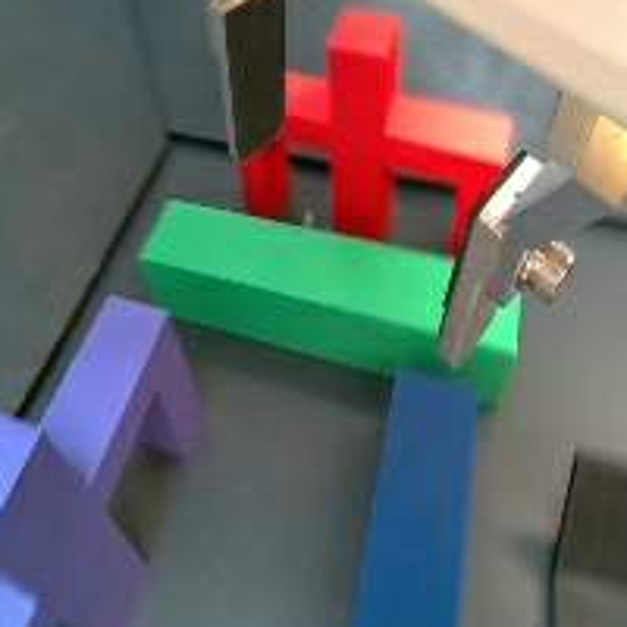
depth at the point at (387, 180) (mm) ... 286
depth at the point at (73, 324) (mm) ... 297
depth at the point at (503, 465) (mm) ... 238
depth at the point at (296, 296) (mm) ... 250
